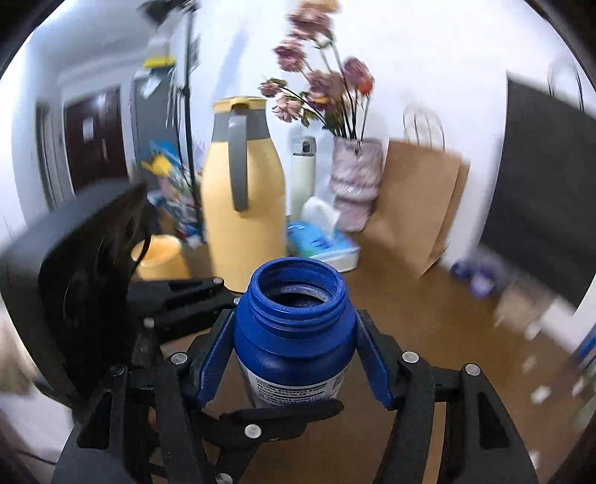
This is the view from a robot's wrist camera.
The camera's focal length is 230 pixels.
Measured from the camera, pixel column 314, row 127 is 665 mm away.
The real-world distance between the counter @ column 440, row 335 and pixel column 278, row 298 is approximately 332 mm.
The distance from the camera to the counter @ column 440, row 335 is 302 mm.
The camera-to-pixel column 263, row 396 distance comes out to 98 mm.
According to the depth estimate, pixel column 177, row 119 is 1982 mm from the camera.
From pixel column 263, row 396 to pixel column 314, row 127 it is 746 mm.
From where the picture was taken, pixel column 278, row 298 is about 107 mm away.
